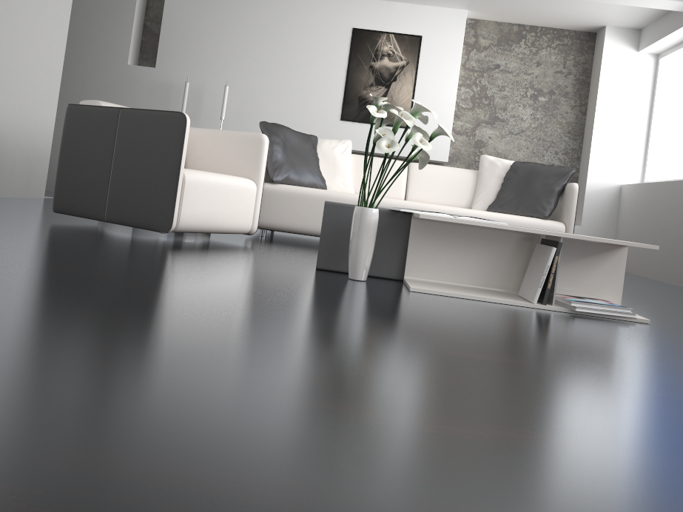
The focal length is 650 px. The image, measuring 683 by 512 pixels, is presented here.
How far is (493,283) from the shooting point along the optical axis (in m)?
2.95

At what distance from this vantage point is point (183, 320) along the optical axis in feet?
5.08

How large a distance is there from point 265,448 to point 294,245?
3.36 metres

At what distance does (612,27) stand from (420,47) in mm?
2001

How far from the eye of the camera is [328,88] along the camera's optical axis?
6811 millimetres

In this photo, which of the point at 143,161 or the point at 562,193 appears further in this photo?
the point at 562,193

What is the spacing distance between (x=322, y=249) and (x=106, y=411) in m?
2.09

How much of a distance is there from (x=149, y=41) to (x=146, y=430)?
278 inches

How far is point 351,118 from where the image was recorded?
22.4ft

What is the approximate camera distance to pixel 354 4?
6727 mm

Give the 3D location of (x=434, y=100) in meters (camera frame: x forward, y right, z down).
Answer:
(6.77, 0.99, -1.64)

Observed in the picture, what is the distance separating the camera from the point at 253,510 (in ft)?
2.31

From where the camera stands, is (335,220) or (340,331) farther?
(335,220)

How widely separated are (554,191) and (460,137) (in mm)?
2652

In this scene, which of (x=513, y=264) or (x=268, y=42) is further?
(x=268, y=42)

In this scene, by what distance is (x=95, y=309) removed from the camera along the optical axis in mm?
1535

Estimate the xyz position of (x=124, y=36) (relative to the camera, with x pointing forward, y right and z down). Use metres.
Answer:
(6.87, -2.37, -2.39)

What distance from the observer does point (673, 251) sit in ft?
18.1

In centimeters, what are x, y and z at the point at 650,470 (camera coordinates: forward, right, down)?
(99, 45, 31)

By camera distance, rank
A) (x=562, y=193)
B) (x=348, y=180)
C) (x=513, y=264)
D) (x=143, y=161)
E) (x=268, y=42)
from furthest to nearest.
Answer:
1. (x=268, y=42)
2. (x=348, y=180)
3. (x=562, y=193)
4. (x=143, y=161)
5. (x=513, y=264)

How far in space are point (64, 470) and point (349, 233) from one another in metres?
2.29

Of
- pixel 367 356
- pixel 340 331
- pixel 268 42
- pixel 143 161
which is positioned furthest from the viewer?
pixel 268 42

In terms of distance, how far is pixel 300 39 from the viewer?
22.3 ft
